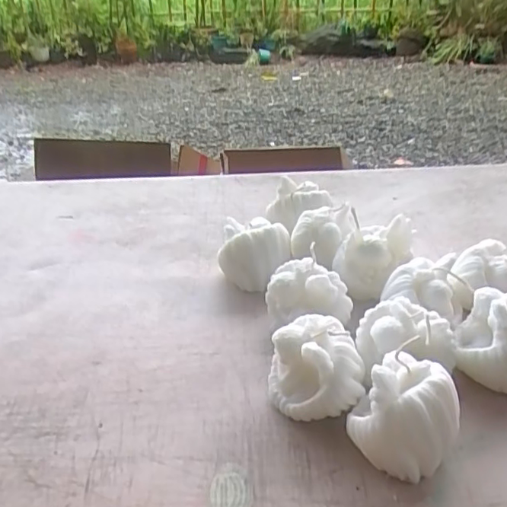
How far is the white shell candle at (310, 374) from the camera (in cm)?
36.2
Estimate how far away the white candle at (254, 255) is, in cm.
50.4
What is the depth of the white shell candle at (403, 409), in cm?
32.5
